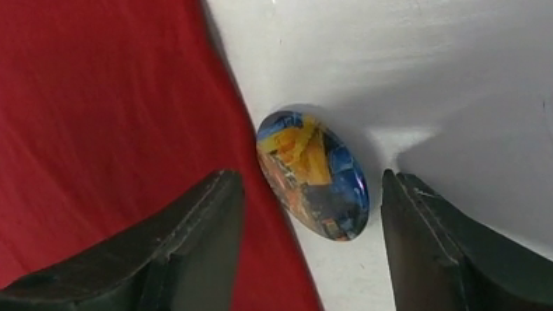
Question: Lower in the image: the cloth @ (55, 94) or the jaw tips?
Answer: the jaw tips

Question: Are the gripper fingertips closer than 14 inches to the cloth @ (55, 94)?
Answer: yes

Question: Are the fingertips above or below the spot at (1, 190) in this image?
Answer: above

